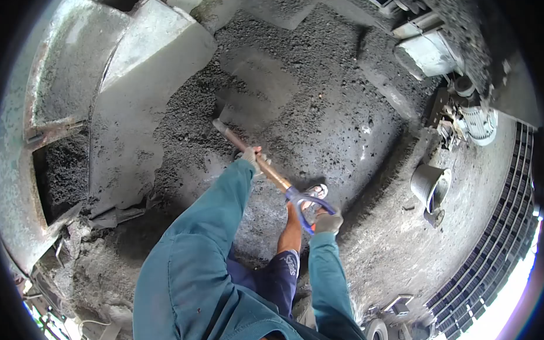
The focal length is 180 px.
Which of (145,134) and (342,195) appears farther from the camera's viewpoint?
(342,195)

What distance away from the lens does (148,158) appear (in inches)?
34.05

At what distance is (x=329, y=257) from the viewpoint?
17.62 inches

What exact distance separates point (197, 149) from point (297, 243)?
2.502 ft

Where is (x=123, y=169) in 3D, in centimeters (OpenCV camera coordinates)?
(-78.3, -1.0, 71.1)

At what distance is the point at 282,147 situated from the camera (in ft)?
3.370

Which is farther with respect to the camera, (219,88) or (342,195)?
(342,195)

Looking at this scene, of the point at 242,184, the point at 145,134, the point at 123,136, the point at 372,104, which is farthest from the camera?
the point at 372,104

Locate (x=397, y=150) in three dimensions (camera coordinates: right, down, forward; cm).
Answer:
(79.7, -12.8, 94.5)

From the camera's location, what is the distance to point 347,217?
108.6cm

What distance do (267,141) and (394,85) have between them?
823 mm

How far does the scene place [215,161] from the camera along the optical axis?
1064mm

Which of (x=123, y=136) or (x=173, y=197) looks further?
(x=173, y=197)

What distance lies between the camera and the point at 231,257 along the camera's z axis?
1154mm

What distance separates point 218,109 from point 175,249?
803 mm

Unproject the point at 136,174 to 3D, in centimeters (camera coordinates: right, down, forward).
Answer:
(-78.9, 2.2, 83.7)

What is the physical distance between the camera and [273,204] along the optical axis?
1113 mm

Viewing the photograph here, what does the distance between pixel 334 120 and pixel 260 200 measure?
65.3 cm

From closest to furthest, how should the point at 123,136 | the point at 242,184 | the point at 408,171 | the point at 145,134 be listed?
the point at 242,184 < the point at 123,136 < the point at 145,134 < the point at 408,171

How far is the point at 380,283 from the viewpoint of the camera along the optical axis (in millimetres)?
1147

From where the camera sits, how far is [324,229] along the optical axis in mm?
507

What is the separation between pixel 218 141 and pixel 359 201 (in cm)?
94.2

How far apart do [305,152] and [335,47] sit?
0.665 m
